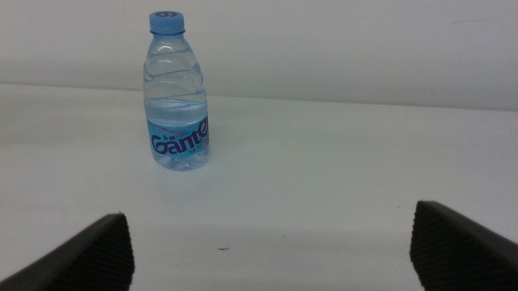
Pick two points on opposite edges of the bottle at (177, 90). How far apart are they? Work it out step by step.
Physical span ≈ 6.1 cm
Edges: (143, 92), (203, 89)
Span in the image = √((203 − 143)² + (92 − 89)²) = 60 px
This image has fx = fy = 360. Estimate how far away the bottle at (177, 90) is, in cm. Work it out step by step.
Distance from the camera = focal length × physical span / span in the image = 360 × 6.1 / 60 = 36.6 cm
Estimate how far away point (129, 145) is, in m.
0.456
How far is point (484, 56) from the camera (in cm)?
60.9
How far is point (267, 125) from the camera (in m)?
0.518
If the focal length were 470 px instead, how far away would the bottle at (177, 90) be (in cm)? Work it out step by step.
Distance from the camera = focal length × physical span / span in the image = 470 × 6.1 / 60 = 47.8 cm
